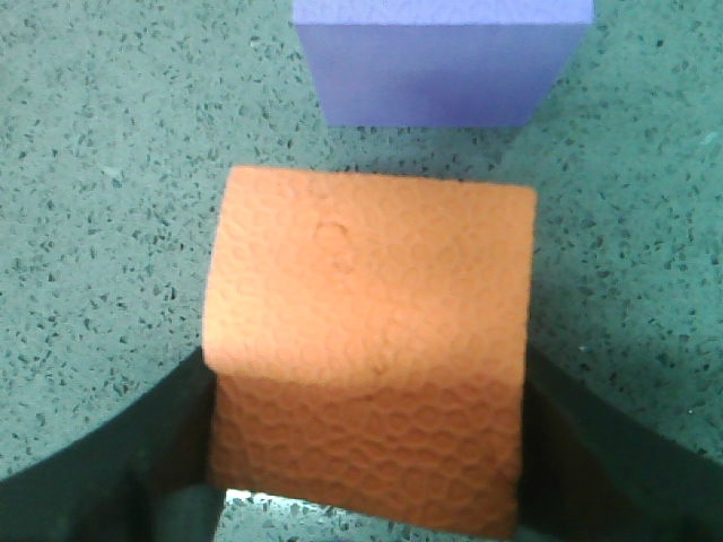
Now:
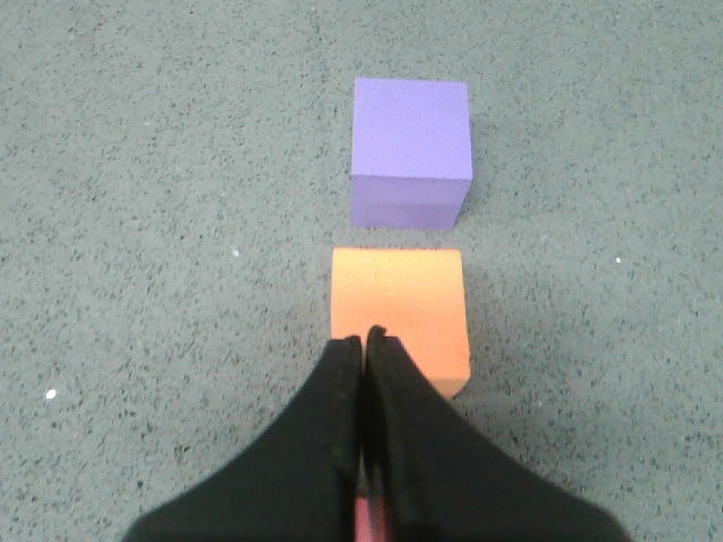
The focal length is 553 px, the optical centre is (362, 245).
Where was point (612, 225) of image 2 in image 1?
out of view
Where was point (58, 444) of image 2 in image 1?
out of view
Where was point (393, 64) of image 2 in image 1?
out of view
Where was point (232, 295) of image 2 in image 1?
[112, 263]
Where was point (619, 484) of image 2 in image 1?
out of view
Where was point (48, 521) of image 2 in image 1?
out of view
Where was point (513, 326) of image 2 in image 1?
[638, 323]
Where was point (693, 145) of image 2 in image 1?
out of view
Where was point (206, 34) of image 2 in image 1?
out of view
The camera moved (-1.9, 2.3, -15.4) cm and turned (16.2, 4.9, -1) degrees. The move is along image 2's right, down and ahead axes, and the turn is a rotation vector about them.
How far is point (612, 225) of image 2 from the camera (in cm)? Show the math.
Match in image 1: out of view, so can't triangulate
Estimated depth ≈ 33.5 cm
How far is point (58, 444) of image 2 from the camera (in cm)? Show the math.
Match in image 1: out of view, so can't triangulate
Estimated depth ≈ 27.7 cm
